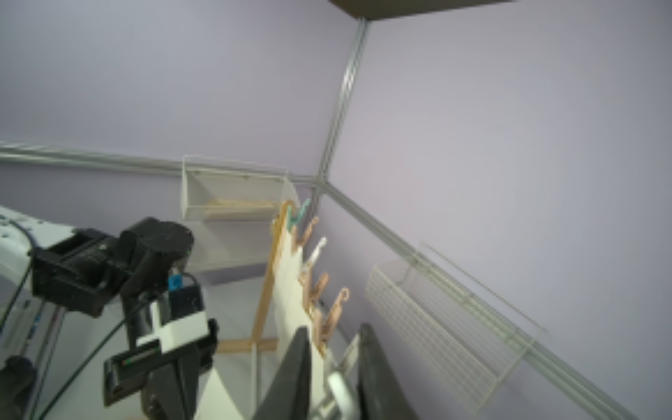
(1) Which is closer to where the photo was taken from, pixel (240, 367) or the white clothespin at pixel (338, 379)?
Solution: white clothespin at pixel (338, 379)
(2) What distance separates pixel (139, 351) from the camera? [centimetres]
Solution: 23.6
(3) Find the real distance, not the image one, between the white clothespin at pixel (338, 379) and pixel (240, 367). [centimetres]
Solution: 70.9
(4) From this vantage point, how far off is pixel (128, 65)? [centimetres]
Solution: 53.7
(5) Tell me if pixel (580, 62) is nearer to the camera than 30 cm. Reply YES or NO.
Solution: NO
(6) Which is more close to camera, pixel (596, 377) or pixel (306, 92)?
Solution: pixel (596, 377)
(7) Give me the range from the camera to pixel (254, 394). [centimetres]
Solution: 58.0
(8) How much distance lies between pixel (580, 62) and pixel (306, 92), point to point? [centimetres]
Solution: 65.2
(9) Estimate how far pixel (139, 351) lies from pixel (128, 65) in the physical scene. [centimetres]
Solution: 59.4
